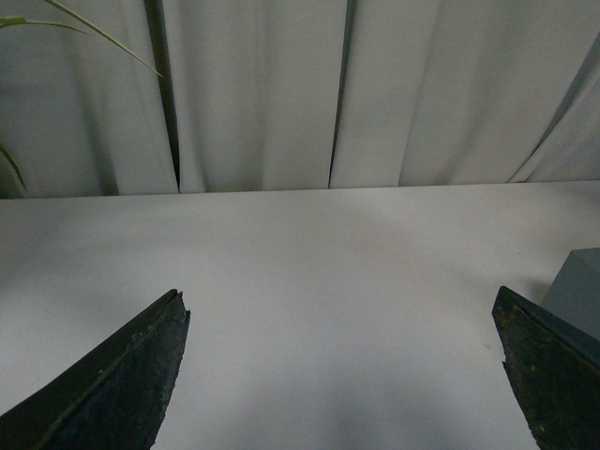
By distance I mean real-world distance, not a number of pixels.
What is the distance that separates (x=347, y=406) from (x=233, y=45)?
0.389m

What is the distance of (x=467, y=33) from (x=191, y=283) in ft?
1.400

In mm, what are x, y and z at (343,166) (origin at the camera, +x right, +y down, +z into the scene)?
(62, -91, 531)

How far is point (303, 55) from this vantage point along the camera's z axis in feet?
1.406

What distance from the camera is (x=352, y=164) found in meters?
0.530

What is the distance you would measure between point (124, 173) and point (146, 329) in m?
0.479

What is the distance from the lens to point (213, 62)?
432 millimetres

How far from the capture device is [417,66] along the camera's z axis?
1.445 ft

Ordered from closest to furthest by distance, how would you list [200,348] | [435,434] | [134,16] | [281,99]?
[435,434] < [200,348] < [134,16] < [281,99]

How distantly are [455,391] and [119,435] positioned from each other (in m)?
0.281

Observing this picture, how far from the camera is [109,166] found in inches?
19.73

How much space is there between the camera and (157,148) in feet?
1.577

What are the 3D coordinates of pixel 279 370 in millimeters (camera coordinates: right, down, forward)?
(-16, 113, 301)

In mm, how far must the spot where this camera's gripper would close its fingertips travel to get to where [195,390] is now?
227

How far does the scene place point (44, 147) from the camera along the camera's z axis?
1.530ft

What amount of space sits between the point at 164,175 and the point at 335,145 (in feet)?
0.777

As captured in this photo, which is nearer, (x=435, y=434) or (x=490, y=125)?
(x=435, y=434)

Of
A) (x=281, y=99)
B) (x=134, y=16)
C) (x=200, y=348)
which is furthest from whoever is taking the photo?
(x=281, y=99)

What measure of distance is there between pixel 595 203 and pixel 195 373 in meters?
0.603

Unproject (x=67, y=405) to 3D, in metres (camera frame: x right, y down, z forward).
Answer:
(-0.038, 0.029, 0.061)

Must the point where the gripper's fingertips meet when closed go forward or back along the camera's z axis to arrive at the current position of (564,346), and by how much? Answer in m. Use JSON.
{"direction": "back", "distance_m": 0.027}

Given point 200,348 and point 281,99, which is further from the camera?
point 281,99

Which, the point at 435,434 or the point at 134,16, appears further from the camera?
the point at 134,16

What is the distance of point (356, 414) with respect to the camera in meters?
0.273

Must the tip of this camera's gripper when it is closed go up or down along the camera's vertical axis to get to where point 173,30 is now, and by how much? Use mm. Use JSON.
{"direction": "up", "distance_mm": 232}

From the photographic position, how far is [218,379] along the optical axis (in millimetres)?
292

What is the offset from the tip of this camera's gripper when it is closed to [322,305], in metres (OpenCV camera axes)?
(0.012, 0.054, 0.263)
